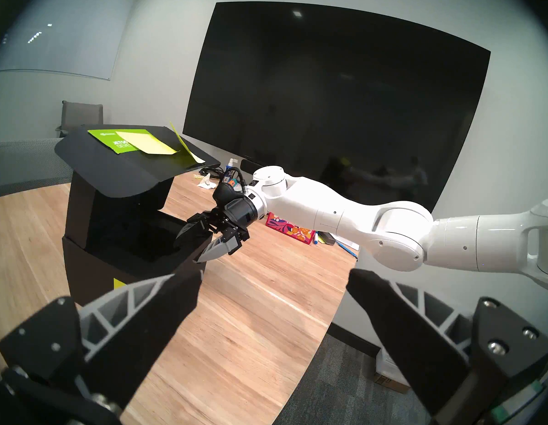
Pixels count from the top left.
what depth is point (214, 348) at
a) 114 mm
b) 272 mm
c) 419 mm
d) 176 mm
c
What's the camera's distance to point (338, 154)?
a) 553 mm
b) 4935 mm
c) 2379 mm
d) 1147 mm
d
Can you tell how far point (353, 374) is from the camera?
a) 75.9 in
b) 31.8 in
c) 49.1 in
c
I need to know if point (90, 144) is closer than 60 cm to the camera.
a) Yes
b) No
a
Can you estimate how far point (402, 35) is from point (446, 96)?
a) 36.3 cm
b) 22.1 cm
a
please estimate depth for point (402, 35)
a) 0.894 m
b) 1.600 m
a
